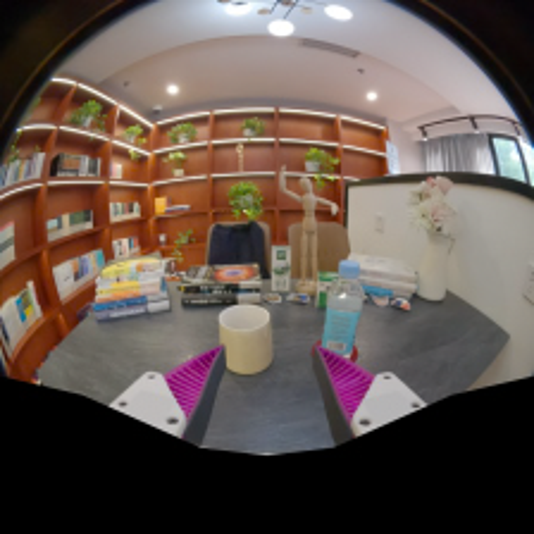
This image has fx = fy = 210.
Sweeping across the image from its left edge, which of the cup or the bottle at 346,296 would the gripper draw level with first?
the cup
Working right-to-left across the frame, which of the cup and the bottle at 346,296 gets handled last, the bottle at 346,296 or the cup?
the cup
